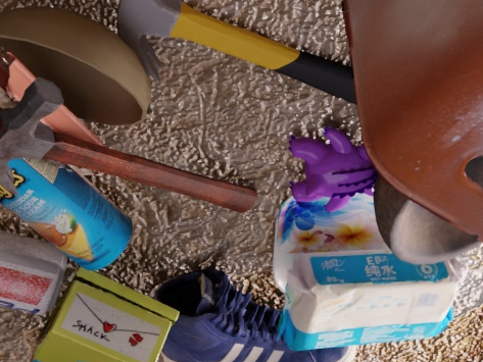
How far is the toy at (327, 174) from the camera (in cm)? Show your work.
Edges: (292, 184), (374, 183)
True span ≈ 8.2 cm
Span in the image = √((374 - 292)² + (184 - 183)²) = 82 px
Focal length ≈ 940 px
Depth = focal length × true span / span in the image = 940 × 8.2 / 82 = 94.0 cm
